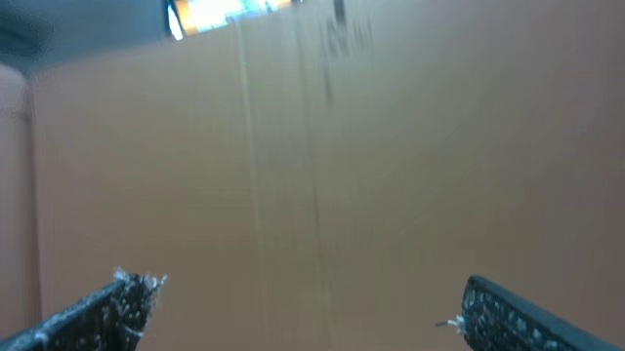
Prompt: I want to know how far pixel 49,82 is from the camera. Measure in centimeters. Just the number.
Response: 65.6

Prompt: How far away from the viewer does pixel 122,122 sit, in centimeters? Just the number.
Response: 60.7

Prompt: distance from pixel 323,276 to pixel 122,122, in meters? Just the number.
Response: 0.476

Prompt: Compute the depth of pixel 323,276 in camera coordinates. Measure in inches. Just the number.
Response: 19.9

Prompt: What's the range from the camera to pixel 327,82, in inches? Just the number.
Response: 19.8

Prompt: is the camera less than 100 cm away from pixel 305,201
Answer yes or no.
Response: yes

